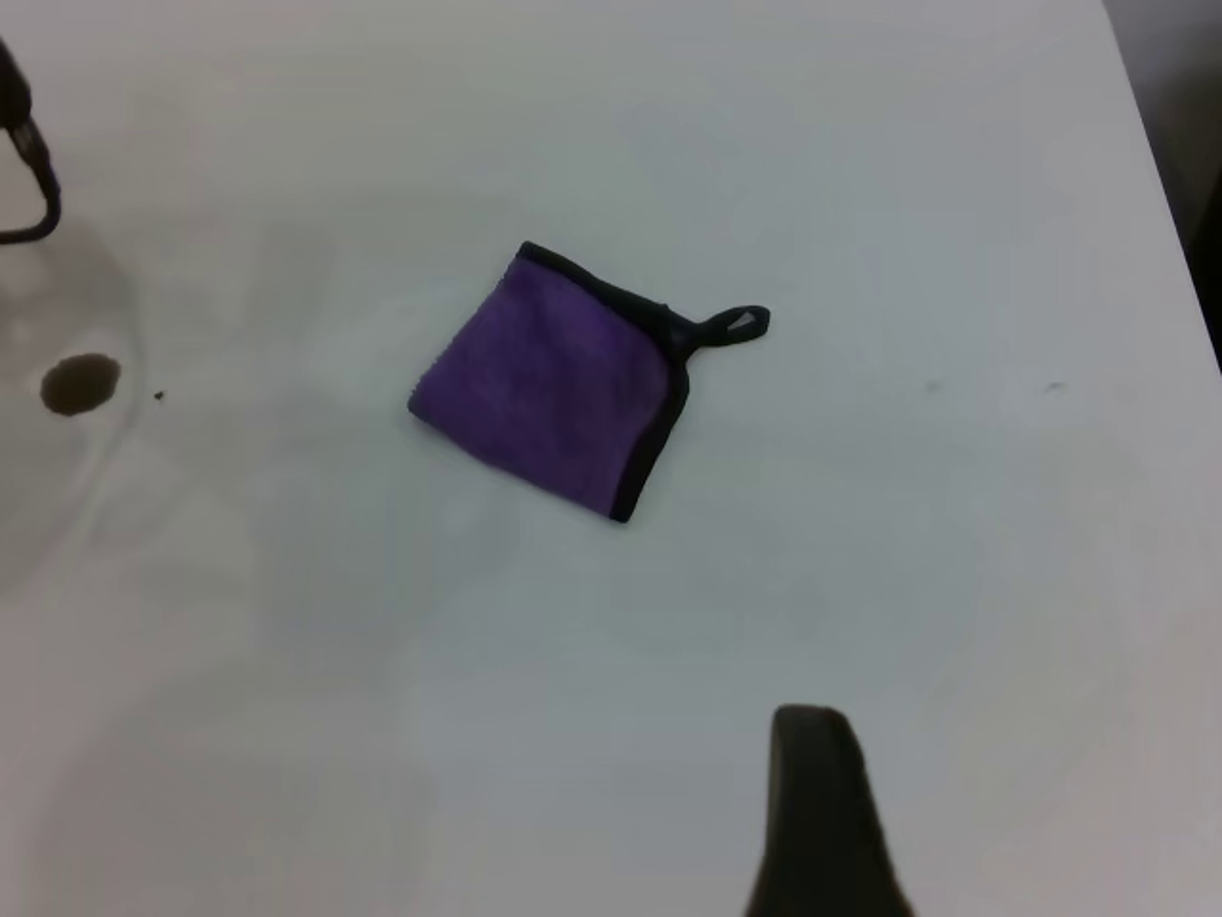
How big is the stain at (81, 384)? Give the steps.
Real size: about 3.5 cm
Endpoints: (41, 384), (117, 384)
Size in pixels = 117 - 41 = 76 px
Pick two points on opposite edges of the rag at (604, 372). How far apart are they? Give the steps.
Real size: about 11.4 cm
Endpoints: (492, 291), (674, 424)
Size in pixels = sqrt((674 - 492)^2 + (424 - 291)^2) = 225 px
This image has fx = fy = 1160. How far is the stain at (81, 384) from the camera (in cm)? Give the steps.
Depth = focal length * real size / size in pixels = 1160 * 3.5 / 76 = 53.4 cm
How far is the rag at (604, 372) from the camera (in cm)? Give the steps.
Depth = focal length * real size / size in pixels = 1160 * 11.4 / 225 = 58.8 cm
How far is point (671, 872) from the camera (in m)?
0.448
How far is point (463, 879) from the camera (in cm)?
44.4
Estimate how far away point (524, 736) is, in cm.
47.3
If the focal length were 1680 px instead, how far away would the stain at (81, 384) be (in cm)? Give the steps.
Depth = focal length * real size / size in pixels = 1680 * 3.5 / 76 = 77.4 cm
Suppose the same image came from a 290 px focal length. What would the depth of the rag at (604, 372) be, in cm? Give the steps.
Depth = focal length * real size / size in pixels = 290 * 11.4 / 225 = 14.7 cm
